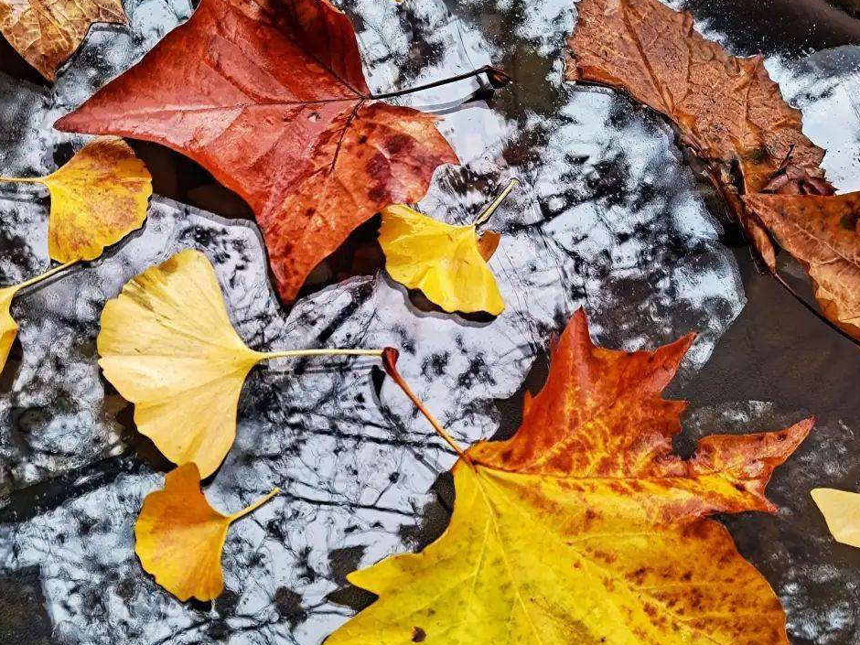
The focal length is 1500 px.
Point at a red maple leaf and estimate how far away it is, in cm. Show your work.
Position in the image: (273, 111)
Edge pixels: (178, 28), (411, 202)
Size in pixels = √((411 - 178)² + (202 - 28)²) = 291 px
Physical size ≈ 8.8 cm
Distance from the camera = focal length · physical size / size in pixels = 1500 · 8.8 / 291 = 45.4 cm
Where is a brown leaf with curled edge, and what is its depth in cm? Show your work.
Position in the image: (694, 95)
Edge pixels: (581, 0), (829, 193)
Size in pixels = √((829 - 581)² + (193 - 0)²) = 314 px
Physical size ≈ 10.3 cm
Distance from the camera = focal length · physical size / size in pixels = 1500 · 10.3 / 314 = 49.2 cm
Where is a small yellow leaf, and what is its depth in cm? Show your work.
Position in the image: (178, 360)
Edge pixels: (157, 268), (204, 476)
Size in pixels = √((204 - 157)² + (476 - 268)²) = 213 px
Physical size ≈ 6.4 cm
Distance from the camera = focal length · physical size / size in pixels = 1500 · 6.4 / 213 = 45.1 cm
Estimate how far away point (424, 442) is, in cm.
45.8
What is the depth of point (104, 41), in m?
0.480
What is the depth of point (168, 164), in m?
0.468
